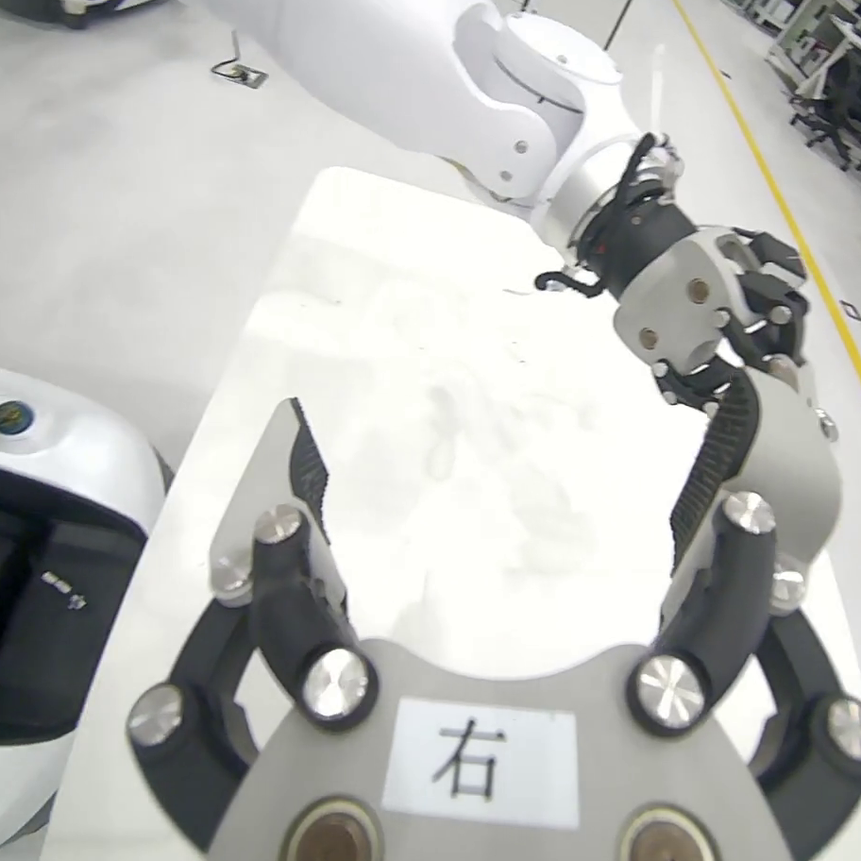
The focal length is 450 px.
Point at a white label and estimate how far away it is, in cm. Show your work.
Pixel: (462, 761)
Edge pixels: (390, 754), (576, 772)
Size in the image = sqrt((576 - 390)**2 + (772 - 754)**2) = 187 px
Actual size ~ 2.3 cm
Depth = focal length * actual size / size in the image = 450 * 2.3 / 187 = 5.5 cm
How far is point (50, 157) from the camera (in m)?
1.225
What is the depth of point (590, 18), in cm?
184.6
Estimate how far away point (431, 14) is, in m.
0.216
